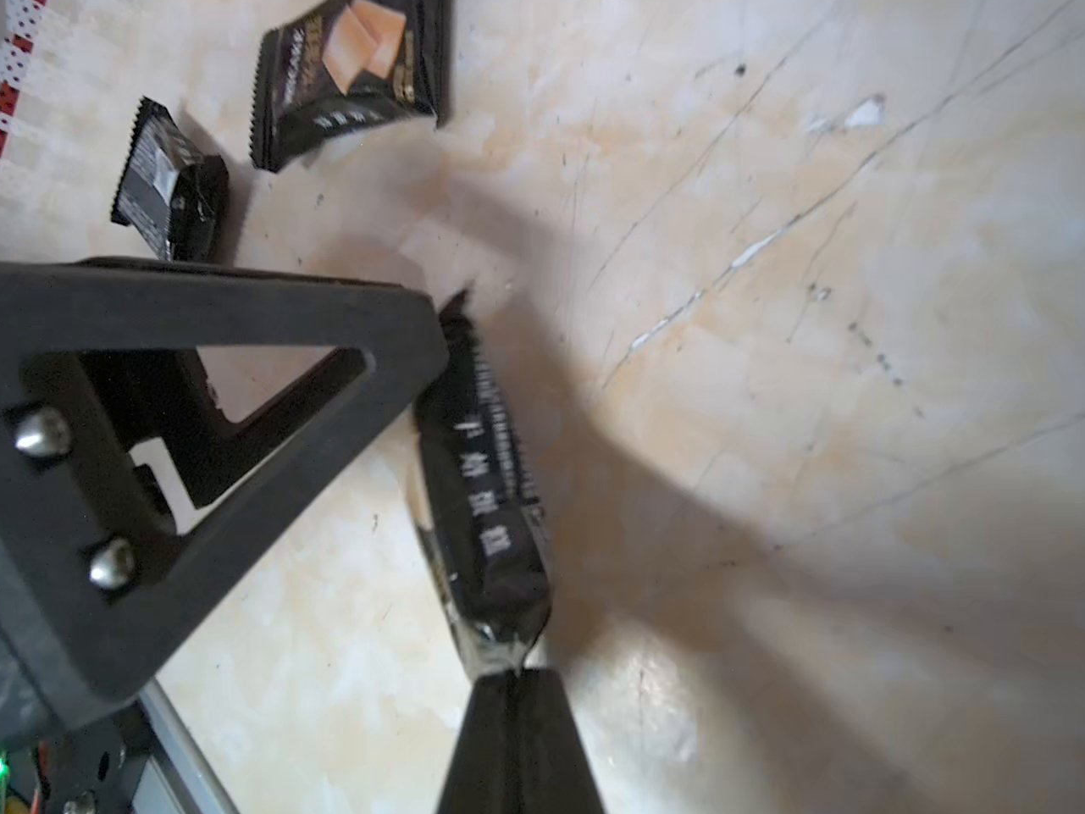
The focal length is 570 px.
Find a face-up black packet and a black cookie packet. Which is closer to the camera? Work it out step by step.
Face-up black packet: pixel (485, 534), depth ≈ 11.7 cm
Black cookie packet: pixel (350, 69), depth ≈ 17.6 cm
Depths: 11.7 < 17.6
Closer to the camera: face-up black packet
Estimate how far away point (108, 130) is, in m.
0.302
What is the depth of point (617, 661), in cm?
13.2
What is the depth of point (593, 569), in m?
0.137
